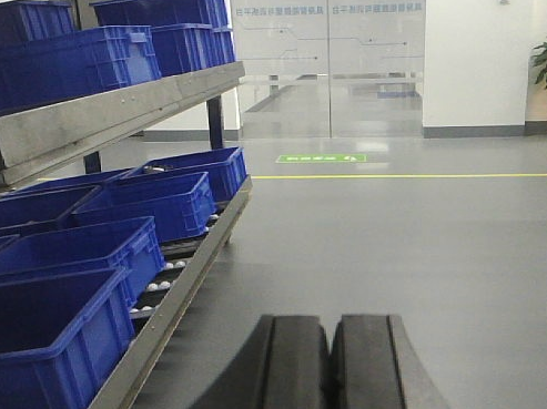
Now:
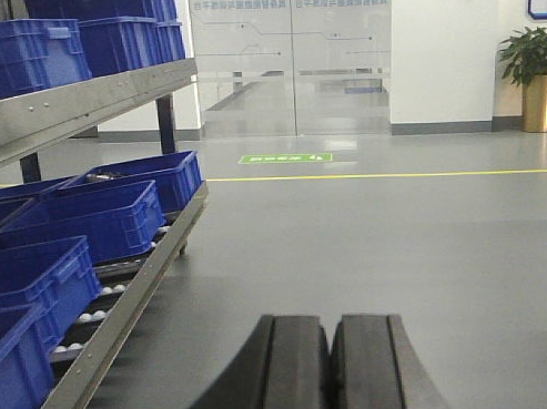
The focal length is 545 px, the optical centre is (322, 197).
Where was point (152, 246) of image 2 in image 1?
[206, 230]
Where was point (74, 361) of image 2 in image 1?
[149, 319]
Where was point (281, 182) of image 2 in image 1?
[316, 180]
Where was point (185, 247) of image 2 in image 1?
[231, 237]
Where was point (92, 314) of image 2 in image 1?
[159, 284]
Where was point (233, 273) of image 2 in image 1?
[274, 261]
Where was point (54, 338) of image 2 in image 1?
[130, 301]
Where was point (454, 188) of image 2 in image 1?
[485, 189]
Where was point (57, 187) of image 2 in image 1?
[118, 177]
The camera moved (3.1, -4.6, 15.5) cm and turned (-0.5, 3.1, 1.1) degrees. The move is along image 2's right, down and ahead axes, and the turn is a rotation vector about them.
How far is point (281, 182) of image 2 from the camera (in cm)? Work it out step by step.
In image 1: (316, 180)
Lens distortion: small
With the camera's turn undone = (316, 180) rotated by (0.5, -3.1, -1.1) degrees = (286, 176)
Disparity in y = 176 - 182 = -6 px, too small to triangulate
Depth ≈ 369.5 cm
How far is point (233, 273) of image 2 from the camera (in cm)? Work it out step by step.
In image 1: (274, 261)
Lens distortion: small
With the camera's turn undone = (274, 261) rotated by (0.5, -3.1, -1.1) degrees = (245, 258)
Disparity in y = 258 - 273 = -15 px
Pixels from centre = 258 - 197 = 61 px
Depth = (focal length * move down - pixels from centre * move ahead) / disparity = (545 * (-4.6) - 61 * 15.5) / (-15) = (-2507 - 945.5) / (-15) = -3452.5 / (-15) = 230.2 cm
